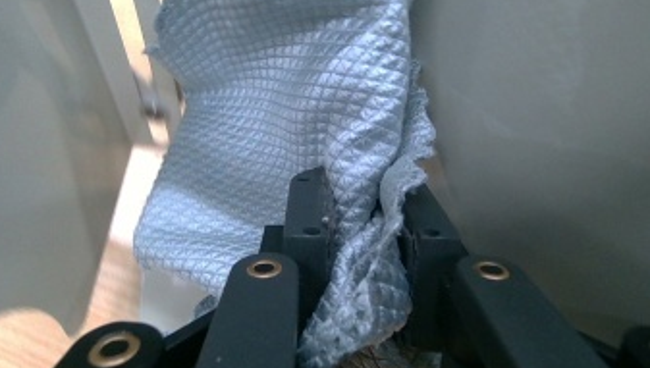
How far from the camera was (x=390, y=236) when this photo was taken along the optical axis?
0.084m

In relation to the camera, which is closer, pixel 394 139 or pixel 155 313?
pixel 394 139

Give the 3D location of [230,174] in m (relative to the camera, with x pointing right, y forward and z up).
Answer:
(-0.030, 0.132, 0.003)

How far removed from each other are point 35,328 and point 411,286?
14.3 cm

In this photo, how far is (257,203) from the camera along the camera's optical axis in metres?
0.127

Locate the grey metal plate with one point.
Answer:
(587, 131)

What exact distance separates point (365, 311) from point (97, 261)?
0.134 meters

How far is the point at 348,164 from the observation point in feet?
0.317

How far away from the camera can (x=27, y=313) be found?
0.151 meters

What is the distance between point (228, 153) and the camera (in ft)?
0.435

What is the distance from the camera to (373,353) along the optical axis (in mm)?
83

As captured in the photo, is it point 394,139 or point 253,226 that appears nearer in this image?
point 394,139

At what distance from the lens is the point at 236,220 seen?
0.429 feet

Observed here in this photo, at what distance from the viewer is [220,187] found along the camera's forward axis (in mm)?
134

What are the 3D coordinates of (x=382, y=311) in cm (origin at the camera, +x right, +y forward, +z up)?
(1.0, 7.5, -2.3)

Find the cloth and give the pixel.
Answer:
(296, 95)

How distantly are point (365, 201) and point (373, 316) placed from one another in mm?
29

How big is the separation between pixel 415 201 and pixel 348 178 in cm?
1.6

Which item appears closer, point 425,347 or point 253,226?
point 425,347
